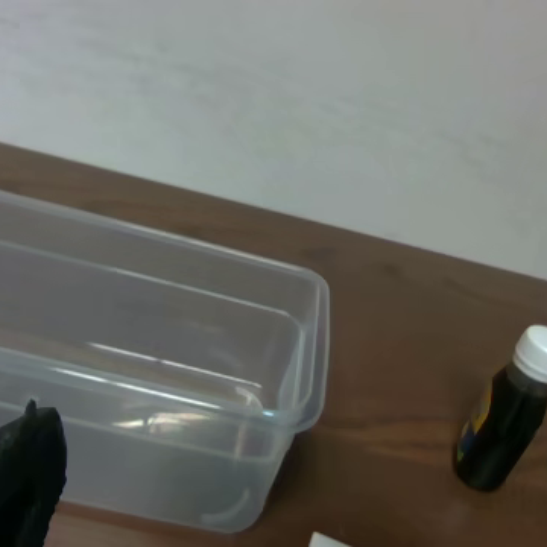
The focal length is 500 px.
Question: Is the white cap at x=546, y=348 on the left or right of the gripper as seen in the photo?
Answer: Pretty sure it's right.

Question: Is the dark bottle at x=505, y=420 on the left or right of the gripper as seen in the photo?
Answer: Pretty sure it's right.

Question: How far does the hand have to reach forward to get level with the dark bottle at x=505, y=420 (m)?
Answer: Estimated 0.160 m.

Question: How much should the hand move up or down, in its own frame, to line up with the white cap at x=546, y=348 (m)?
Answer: It's 0.084 m down in the gripper's frame.

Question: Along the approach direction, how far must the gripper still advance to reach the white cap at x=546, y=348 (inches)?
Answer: 6.5 in along the approach axis.

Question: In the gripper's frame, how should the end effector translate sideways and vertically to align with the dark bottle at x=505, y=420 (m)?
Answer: Move 0.118 m right and 0.133 m down.

